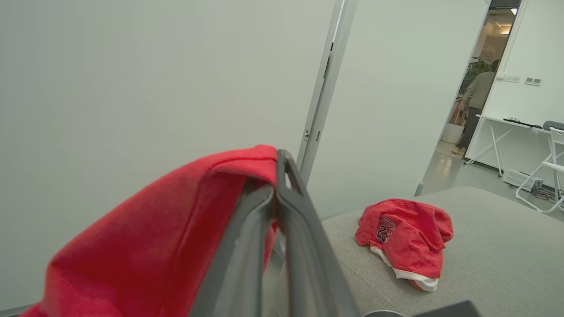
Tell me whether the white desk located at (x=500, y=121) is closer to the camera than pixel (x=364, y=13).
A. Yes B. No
B.
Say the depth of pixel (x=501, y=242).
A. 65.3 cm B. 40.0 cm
A.
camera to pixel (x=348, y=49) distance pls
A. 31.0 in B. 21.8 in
A.
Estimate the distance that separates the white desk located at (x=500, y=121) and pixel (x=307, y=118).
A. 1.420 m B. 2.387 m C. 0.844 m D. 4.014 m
D.
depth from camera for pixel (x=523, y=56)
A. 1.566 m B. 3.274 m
B.
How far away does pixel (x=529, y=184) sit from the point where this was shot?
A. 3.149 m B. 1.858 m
A.
